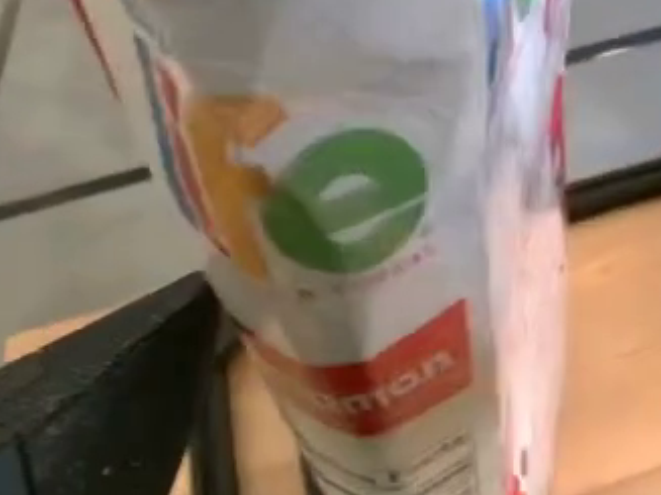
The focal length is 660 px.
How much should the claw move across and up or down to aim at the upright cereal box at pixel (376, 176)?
Left 1.1 cm and up 2.9 cm
